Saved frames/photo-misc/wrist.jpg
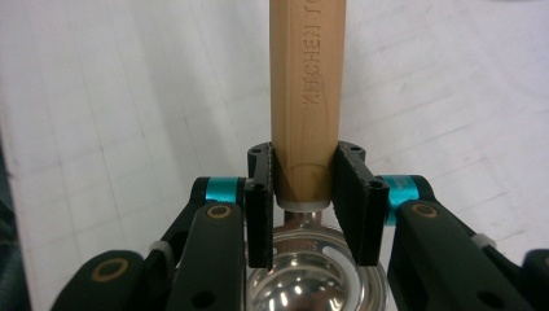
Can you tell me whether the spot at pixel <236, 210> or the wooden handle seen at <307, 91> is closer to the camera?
the spot at pixel <236, 210>
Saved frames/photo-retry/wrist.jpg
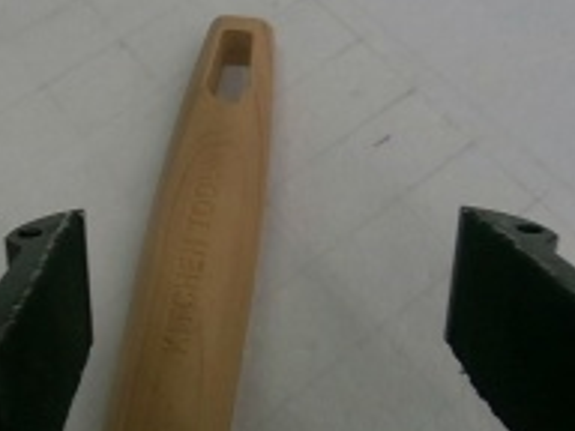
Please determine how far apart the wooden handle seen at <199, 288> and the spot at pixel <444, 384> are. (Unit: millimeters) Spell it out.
fifty-two millimetres
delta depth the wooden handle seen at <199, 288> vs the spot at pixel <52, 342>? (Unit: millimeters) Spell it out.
forty-five millimetres
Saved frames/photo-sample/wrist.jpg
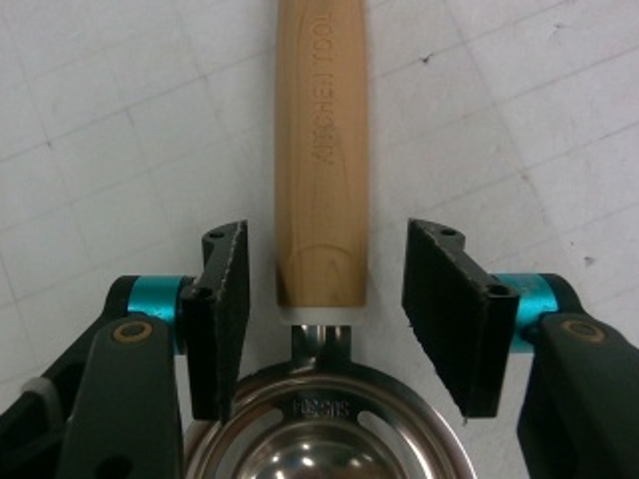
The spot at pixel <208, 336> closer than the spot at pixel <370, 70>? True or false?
true
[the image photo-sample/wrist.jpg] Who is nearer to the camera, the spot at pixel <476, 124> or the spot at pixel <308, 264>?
the spot at pixel <308, 264>
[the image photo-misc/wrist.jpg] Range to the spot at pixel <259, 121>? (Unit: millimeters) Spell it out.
one hundred fifty-five millimetres
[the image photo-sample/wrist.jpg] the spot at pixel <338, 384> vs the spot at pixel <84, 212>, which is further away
the spot at pixel <84, 212>
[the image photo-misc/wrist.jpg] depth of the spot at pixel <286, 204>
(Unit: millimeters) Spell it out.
ninety-nine millimetres
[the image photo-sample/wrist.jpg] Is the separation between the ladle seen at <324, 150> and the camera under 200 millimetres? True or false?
true
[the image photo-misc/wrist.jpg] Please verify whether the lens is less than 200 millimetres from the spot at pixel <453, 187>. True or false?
true
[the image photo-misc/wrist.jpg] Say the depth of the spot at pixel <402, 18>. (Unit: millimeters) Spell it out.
one hundred sixty-six millimetres
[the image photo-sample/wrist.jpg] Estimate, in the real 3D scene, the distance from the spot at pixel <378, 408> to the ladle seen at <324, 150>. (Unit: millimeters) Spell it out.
fifty-eight millimetres
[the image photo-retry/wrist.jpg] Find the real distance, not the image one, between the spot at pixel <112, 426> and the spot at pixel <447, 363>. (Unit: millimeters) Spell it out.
sixty-seven millimetres
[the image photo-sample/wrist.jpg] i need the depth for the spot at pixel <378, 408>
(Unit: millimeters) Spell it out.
eighty-nine millimetres
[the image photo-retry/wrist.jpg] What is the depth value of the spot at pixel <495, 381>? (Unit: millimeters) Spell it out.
ninety-three millimetres
